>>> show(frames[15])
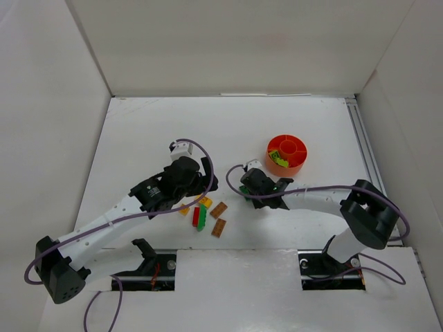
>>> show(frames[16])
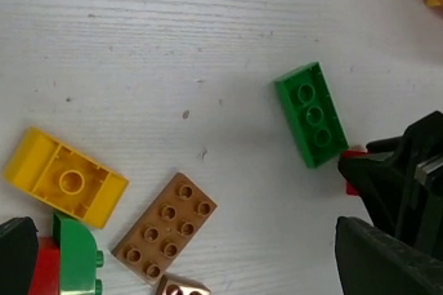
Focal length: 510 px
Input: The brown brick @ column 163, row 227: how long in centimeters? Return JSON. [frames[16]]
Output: {"estimate_cm": 6.2}
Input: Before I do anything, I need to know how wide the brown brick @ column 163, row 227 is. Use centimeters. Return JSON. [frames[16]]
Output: {"estimate_cm": 3.3}
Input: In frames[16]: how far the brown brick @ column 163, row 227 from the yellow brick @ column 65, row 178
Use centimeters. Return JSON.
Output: {"estimate_cm": 6.7}
